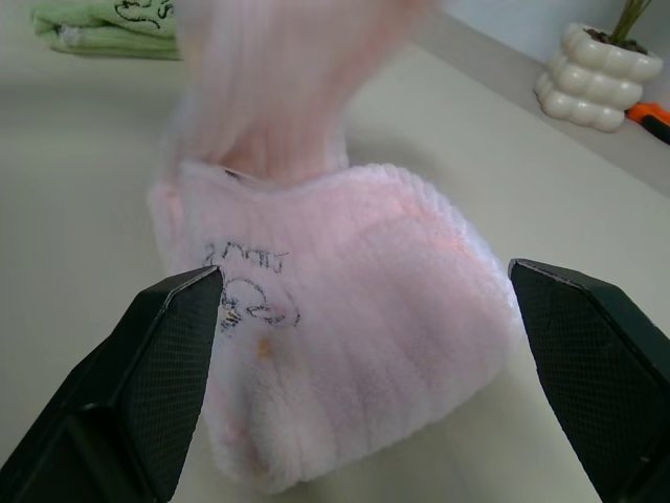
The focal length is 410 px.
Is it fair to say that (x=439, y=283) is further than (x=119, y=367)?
Yes

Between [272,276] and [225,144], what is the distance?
8.0 centimetres

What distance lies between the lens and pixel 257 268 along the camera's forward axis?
5.87 inches

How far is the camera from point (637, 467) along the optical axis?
0.198 ft

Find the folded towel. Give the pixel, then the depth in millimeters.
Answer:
(345,304), 143 millimeters

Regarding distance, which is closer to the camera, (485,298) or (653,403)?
(653,403)

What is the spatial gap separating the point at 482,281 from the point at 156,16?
0.34 meters

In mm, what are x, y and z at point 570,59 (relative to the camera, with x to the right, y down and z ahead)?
(253, -201, 435)

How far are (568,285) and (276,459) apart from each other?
0.286 ft

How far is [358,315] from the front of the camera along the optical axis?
140 millimetres

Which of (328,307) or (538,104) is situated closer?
(328,307)

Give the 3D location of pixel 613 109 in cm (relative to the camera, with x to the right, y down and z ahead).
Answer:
(30.4, -15.0, 44.0)

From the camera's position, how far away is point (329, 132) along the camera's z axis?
0.21m

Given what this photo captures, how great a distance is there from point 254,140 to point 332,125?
42 mm

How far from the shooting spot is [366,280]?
0.15 metres

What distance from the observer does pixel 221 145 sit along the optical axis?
195mm

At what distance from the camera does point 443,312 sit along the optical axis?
0.14m

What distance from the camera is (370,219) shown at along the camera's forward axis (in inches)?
6.85
